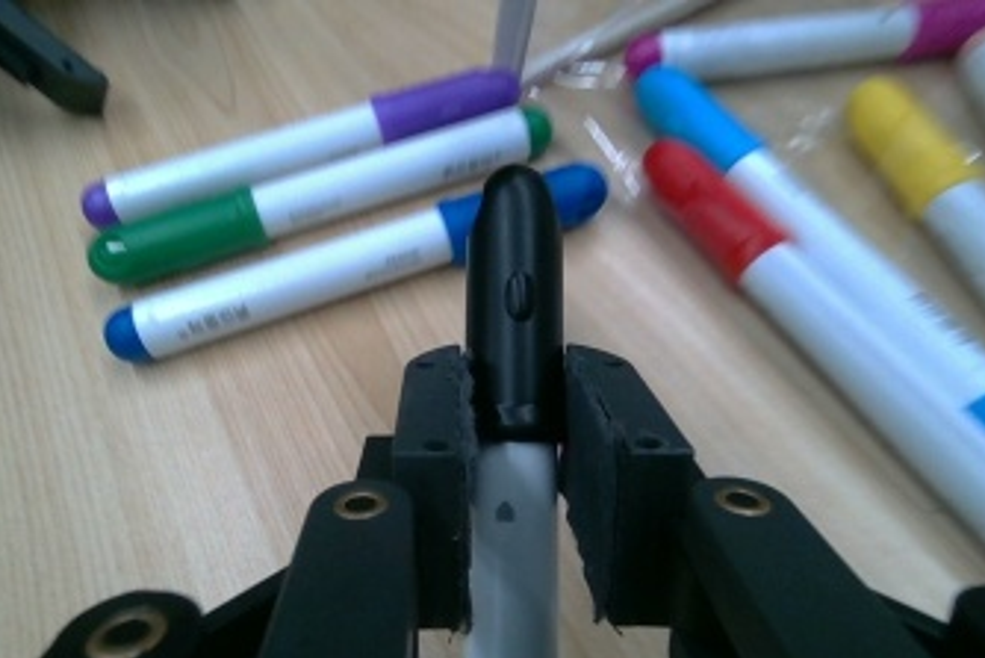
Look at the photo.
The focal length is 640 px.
(1) If I drew a straight line from the blue cap at (682,110) to the yellow-capped marker at (912,151), how long would it be in cm?
Solution: 6.1
(2) How much jaw opening does the blue cap at (682,110) require in cm?
Solution: 1.5
(3) Distance of the yellow-capped marker at (912,151) from the lens in cm?
Solution: 17.0
